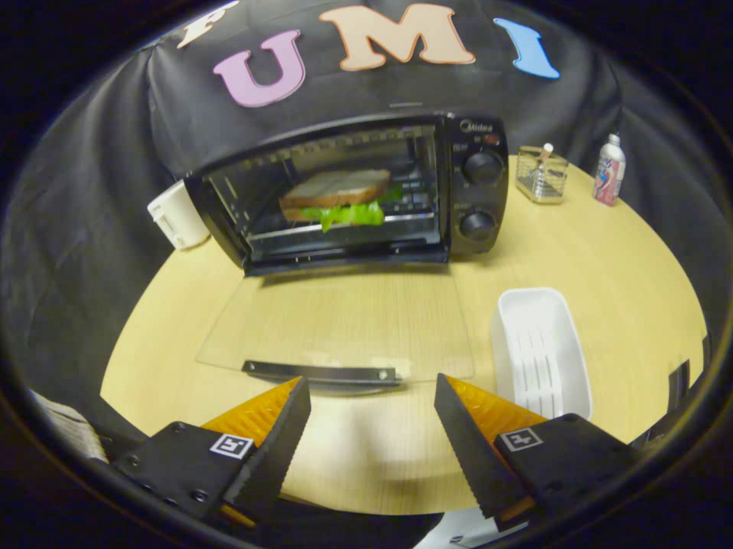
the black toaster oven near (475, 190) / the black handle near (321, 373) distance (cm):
24.1
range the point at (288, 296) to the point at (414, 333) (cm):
16.5
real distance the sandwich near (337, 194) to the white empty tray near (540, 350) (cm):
28.3
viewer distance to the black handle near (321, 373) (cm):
19.5
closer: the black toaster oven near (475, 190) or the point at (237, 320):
black toaster oven near (475, 190)
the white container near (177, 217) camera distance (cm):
41.4
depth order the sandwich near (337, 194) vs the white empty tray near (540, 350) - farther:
sandwich
